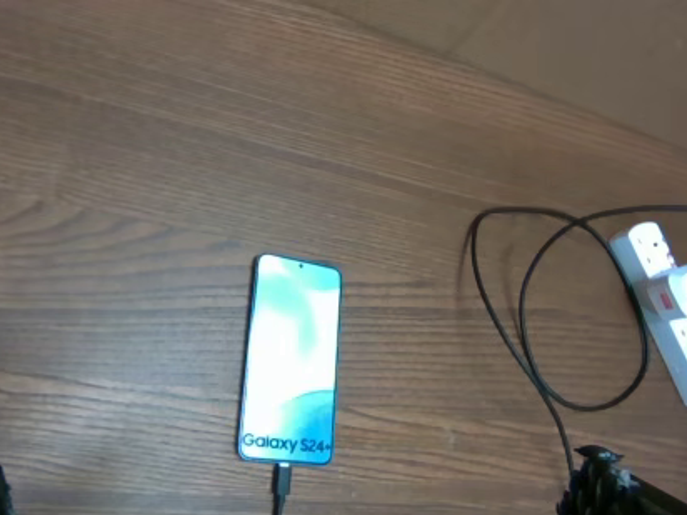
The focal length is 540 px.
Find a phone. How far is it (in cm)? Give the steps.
Pixel: (292, 347)
Endpoints: (284, 460), (297, 261)
Size in pixels = √((297 - 284)² + (460 - 261)²) = 199 px
Actual size ≈ 15.5 cm
Distance = focal length · actual size / size in pixels = 540 · 15.5 / 199 = 42.1 cm
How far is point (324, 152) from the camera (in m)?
0.486
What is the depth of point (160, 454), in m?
0.375
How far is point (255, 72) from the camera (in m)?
0.479
